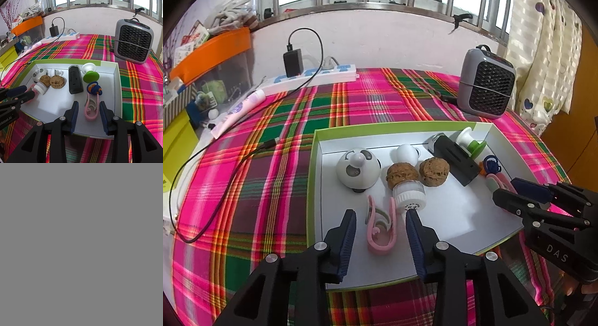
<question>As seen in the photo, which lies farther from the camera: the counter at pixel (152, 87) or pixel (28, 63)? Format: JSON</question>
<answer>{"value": "pixel (28, 63)"}</answer>
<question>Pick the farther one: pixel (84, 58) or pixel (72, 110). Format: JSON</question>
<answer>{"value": "pixel (84, 58)"}</answer>
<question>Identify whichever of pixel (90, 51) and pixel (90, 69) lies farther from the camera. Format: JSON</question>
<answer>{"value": "pixel (90, 51)"}</answer>
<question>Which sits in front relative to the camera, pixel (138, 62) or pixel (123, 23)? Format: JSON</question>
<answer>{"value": "pixel (123, 23)"}</answer>
